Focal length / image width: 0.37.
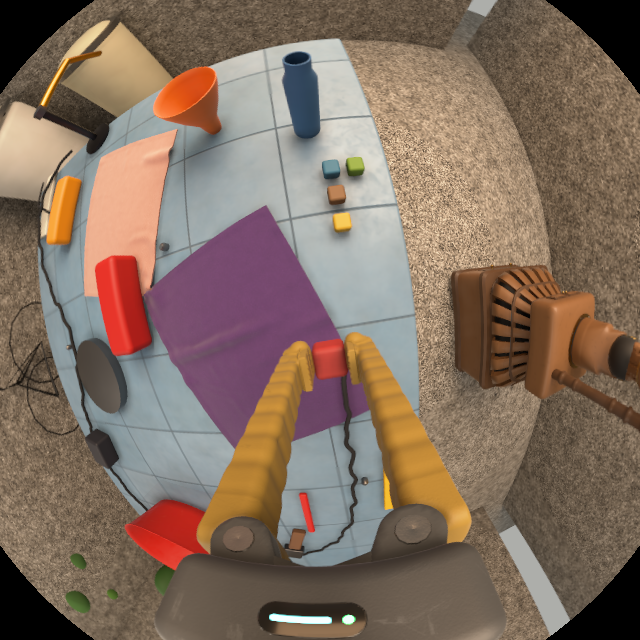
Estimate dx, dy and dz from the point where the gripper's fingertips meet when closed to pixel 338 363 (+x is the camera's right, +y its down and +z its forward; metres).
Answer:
(0.009, 0.005, -0.003)

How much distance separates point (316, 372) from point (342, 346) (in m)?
0.037

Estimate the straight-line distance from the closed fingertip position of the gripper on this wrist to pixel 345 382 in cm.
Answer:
28.6

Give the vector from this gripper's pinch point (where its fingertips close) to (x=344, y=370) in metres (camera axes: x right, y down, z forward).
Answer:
(0.015, 0.012, -0.002)

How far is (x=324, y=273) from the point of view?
470 millimetres

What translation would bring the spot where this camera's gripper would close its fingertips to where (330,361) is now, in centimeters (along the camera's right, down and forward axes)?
(0.1, 0.3, -0.4)

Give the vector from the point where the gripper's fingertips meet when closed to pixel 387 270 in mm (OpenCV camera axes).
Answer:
(130, -140, 235)

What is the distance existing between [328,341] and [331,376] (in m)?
0.038

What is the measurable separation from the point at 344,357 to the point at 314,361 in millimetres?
30

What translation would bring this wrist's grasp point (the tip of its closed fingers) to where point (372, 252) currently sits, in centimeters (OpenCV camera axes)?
(9.8, -17.5, 22.9)

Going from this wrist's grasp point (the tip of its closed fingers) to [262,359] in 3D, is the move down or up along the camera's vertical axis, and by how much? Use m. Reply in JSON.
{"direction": "down", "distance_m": 0.049}

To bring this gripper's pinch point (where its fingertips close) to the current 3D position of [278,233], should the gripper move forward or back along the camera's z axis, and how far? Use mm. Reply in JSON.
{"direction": "forward", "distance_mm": 222}

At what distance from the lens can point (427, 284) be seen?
116.9 cm

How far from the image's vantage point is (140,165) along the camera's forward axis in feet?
1.371

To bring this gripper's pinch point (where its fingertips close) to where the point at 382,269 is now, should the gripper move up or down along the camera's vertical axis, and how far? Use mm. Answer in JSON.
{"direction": "up", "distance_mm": 141}

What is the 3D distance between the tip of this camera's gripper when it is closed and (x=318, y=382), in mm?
297

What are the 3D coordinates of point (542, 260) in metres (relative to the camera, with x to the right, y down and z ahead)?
(1.570, -0.420, 1.099)

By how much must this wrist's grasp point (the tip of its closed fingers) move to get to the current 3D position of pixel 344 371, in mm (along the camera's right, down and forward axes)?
(15, 13, -2)

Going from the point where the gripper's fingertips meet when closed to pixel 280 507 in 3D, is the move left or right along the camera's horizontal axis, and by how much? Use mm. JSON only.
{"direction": "left", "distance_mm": 26}

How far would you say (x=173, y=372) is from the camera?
52.4cm
